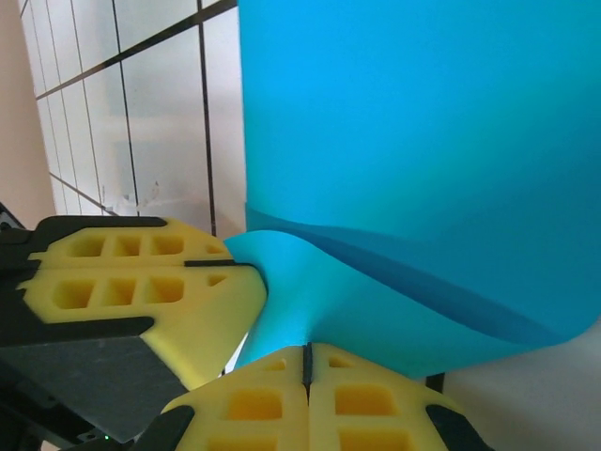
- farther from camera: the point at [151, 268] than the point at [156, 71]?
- Nope.
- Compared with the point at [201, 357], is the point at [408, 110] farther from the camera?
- Nope.
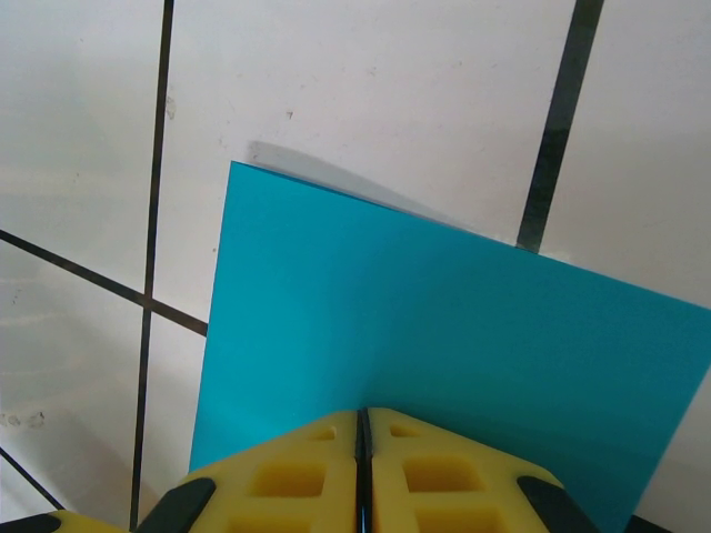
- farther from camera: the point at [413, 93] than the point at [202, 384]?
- Nope.
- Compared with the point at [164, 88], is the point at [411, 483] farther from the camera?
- Nope.
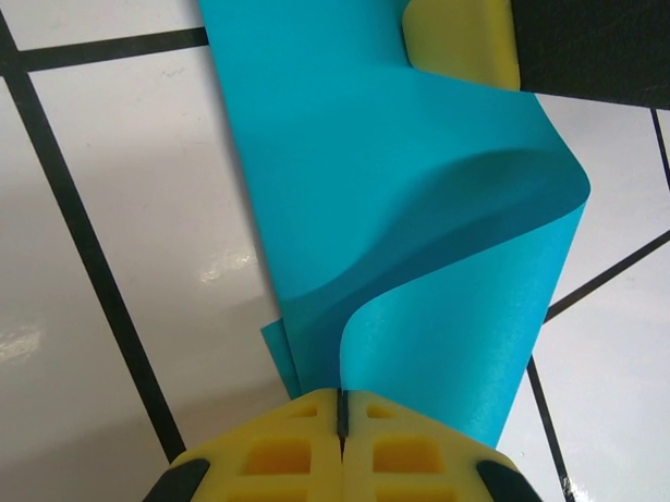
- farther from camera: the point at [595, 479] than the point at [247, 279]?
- Yep.
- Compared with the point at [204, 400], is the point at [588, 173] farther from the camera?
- Yep.
